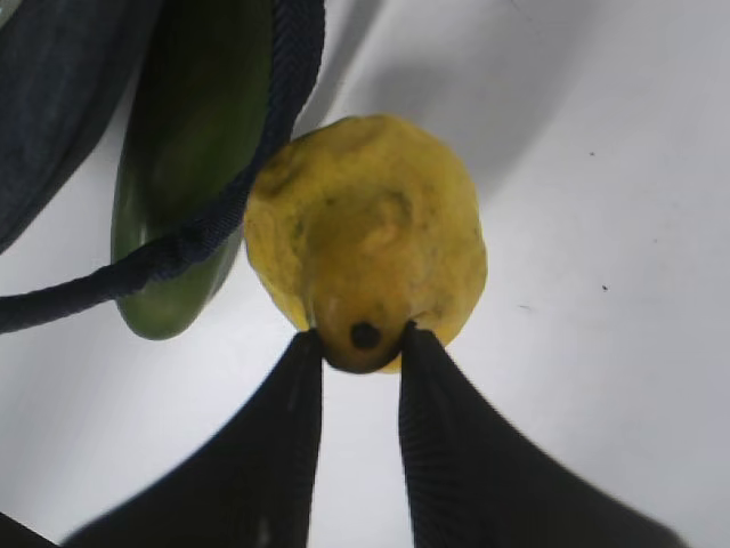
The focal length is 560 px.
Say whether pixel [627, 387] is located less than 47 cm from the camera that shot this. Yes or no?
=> yes
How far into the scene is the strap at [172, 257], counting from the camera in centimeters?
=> 19.4 cm
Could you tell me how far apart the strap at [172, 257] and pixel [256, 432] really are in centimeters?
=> 12.7 cm
